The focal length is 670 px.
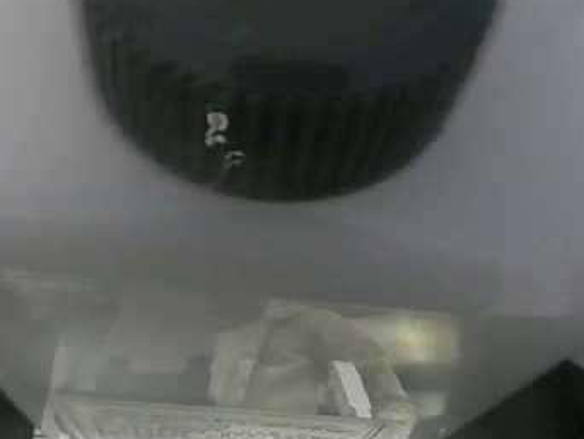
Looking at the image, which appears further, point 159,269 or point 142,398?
point 142,398

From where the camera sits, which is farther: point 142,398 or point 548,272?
point 142,398

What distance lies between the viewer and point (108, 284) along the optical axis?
6.1 cm

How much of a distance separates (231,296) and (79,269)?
0.54 inches

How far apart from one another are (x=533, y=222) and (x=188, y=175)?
0.030 m

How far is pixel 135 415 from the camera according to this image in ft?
0.309

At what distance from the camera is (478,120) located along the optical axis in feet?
0.213

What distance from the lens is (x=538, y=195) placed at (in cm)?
6.1

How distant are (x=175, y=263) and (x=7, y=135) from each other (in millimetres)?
19

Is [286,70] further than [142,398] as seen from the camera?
No

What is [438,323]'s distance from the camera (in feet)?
0.208

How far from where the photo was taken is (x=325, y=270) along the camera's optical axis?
59 millimetres

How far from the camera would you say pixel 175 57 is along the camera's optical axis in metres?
0.048

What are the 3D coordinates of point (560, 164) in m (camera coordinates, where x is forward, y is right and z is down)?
(0.063, 0.025, -0.005)

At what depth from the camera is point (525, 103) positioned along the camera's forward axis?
0.066 meters

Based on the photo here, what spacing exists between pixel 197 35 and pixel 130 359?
0.135ft

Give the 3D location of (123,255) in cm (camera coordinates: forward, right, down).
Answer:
(5.8, -1.5, 0.3)

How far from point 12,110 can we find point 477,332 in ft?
0.156

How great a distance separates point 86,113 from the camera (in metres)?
0.060

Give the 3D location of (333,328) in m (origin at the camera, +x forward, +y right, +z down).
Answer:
(0.066, 0.004, 0.010)
